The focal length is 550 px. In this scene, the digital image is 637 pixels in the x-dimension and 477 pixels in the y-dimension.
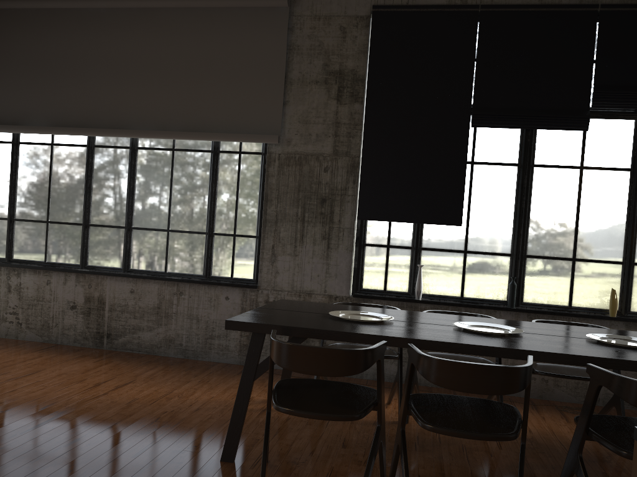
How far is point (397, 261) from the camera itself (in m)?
6.57

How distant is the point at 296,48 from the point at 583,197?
375cm

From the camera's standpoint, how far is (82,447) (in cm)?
396

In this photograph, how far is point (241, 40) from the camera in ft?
22.0

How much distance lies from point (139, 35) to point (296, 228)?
3.17 metres

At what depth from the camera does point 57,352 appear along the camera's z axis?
22.3ft

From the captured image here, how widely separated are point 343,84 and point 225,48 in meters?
1.53

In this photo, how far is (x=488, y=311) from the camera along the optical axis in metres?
6.29

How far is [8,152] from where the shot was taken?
7459mm

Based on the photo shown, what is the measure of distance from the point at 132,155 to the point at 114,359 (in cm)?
258

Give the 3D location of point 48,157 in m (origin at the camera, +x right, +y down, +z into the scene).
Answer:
(-3.60, -1.32, 7.35)

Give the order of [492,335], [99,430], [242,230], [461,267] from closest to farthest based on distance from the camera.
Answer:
1. [492,335]
2. [99,430]
3. [461,267]
4. [242,230]

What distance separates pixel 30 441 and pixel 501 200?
5.20m

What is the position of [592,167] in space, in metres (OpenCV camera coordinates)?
(3.06, -0.99, 6.16)

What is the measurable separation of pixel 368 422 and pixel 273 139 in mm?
3432

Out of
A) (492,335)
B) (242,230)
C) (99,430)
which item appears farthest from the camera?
(242,230)

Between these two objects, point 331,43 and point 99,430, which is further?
point 331,43

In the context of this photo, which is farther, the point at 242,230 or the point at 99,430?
the point at 242,230

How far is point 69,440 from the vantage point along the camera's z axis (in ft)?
13.3

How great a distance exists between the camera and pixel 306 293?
666cm

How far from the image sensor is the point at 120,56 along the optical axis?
7.00 metres

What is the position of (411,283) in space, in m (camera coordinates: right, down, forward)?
(1.10, 0.32, 6.52)
